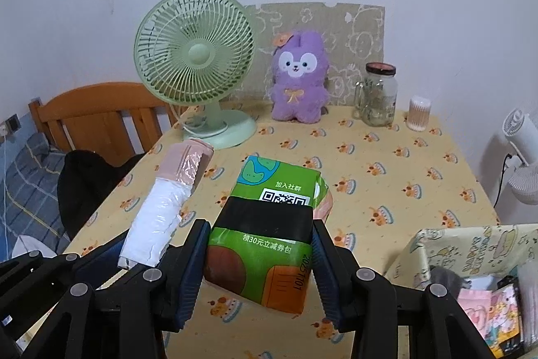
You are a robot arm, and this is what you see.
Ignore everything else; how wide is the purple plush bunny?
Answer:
12.4 cm
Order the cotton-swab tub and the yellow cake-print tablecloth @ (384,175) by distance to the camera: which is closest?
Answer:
The yellow cake-print tablecloth
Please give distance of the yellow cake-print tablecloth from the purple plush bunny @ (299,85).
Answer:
27.4 cm
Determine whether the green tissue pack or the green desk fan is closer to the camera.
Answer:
The green tissue pack
